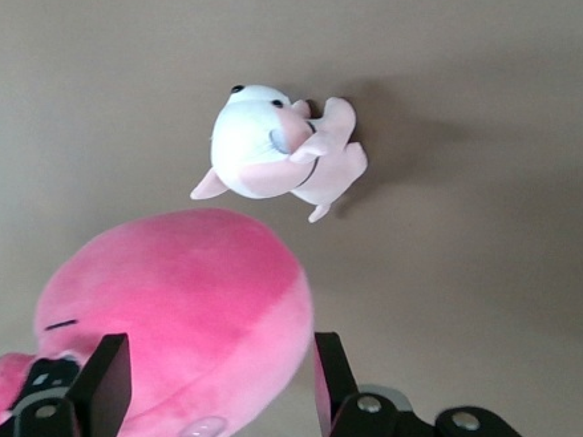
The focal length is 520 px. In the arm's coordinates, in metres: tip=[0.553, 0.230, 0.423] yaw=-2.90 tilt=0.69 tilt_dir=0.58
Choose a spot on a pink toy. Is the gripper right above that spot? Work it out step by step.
Pink toy: at (205, 291)
Where the gripper would land: (514, 113)
Gap right in the picture ≈ -0.026 m
Gap up in the picture ≈ 0.003 m
Picture right, in the arm's axes = (cos(yaw), sin(yaw)) = (cos(-2.90), sin(-2.90)) = (-0.971, -0.239)
Picture up, in the arm's axes = (-sin(yaw), cos(yaw)) = (0.239, -0.971)
Move = gap right · picture right + gap up · picture up = -0.026 · (-0.971, -0.239) + 0.003 · (0.239, -0.971) = (0.026, 0.003) m
New position = tip + move = (0.553, 0.230) + (0.026, 0.003) = (0.579, 0.233) m
Length of the move = √(0.026² + 0.003²) = 0.026 m
Lined up (within 0.02 m)? 0.026 ≥ 0.02, so no
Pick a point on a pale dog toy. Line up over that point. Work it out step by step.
Pale dog toy: at (270, 152)
Where the gripper would land: (514, 113)
Gap right in the picture ≈ -0.169 m
Gap up in the picture ≈ -0.028 m
Picture right, in the arm's axes = (cos(yaw), sin(yaw)) = (cos(-2.90), sin(-2.90)) = (-0.971, -0.239)
Picture up, in the arm's axes = (-sin(yaw), cos(yaw)) = (0.239, -0.971)
Move = gap right · picture right + gap up · picture up = -0.169 · (-0.971, -0.239) + (-0.028) · (0.239, -0.971) = (0.157, 0.068) m
New position = tip + move = (0.553, 0.230) + (0.157, 0.068) = (0.710, 0.298) m
Length of the move = √(0.157² + 0.068²) = 0.171 m
Lined up before moving (within 0.02 m)? 0.171 ≥ 0.02, so no
